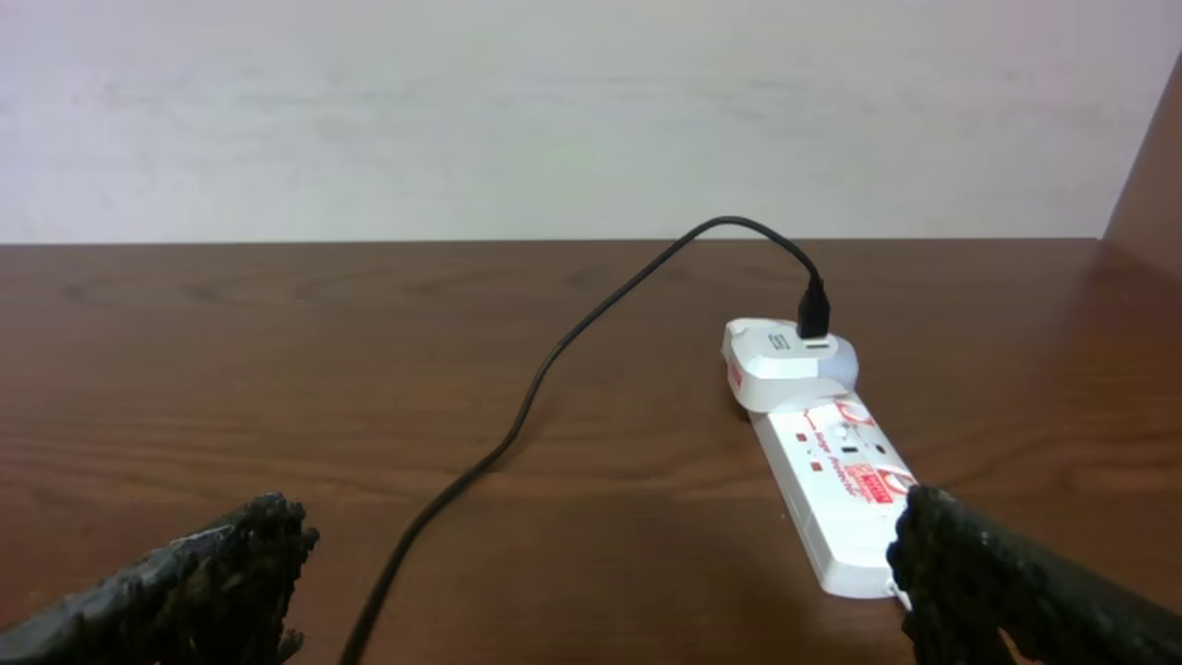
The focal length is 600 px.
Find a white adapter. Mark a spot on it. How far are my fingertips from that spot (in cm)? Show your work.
Where the fingertips would meet: pixel (583, 549), depth ≈ 9.5 cm
White adapter: pixel (839, 470), depth ≈ 30.1 cm
Ahead = object depth - fingertip depth = 30.1 - 9.5 = 20.6 cm
Right of the fingertips ≈ 12.8 cm
Down from the fingertips ≈ 3.6 cm
Total distance = sqrt(ahead^2 + right^2 + down^2) = sqrt(20.6^2 + 12.8^2 + 3.6^2) = 24.5 cm
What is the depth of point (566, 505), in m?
0.32
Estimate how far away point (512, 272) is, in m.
0.56
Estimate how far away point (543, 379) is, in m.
0.41
